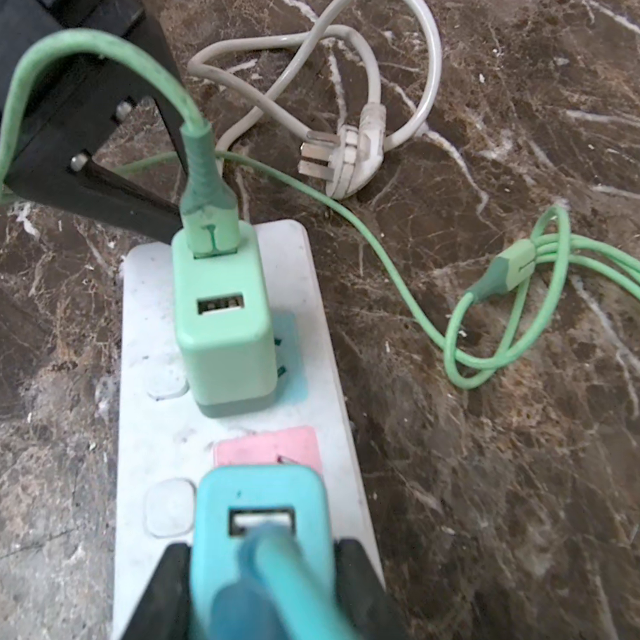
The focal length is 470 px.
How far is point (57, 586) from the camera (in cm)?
16.6
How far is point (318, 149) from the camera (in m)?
0.233
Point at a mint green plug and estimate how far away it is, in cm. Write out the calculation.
Position in the image: (207, 207)
Edges: (198, 120), (214, 255)
Size in pixels = √((214 - 198)² + (255 - 120)²) = 136 px
Physical size ≈ 3.4 cm
Distance from the camera = focal length × physical size / size in pixels = 470 × 3.4 / 136 = 11.8 cm
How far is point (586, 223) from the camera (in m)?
0.223
